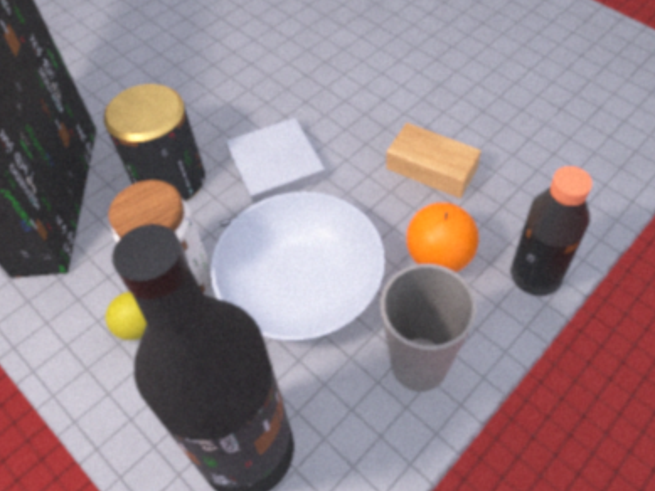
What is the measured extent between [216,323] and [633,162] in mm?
535

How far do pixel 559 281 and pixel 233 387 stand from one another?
0.350 metres

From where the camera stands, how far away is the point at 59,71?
0.662 metres

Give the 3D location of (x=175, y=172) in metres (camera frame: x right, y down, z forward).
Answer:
(-0.147, -0.072, 0.652)

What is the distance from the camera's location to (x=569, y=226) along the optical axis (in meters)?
0.522

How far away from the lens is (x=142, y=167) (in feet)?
2.086

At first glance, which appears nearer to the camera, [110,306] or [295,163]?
[110,306]

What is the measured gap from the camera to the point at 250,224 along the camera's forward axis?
64.3 cm

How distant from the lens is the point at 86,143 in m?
0.724

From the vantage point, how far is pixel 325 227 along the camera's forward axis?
0.653m

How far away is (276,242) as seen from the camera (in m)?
0.654

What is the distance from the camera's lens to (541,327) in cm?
59.5

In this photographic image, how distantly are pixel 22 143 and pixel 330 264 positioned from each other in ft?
0.951

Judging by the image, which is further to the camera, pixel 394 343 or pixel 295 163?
pixel 295 163

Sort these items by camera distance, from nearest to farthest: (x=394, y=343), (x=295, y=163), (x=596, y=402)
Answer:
1. (x=394, y=343)
2. (x=295, y=163)
3. (x=596, y=402)

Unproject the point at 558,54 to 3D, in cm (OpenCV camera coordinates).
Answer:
(29.1, -24.1, 79.4)

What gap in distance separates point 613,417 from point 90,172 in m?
0.984
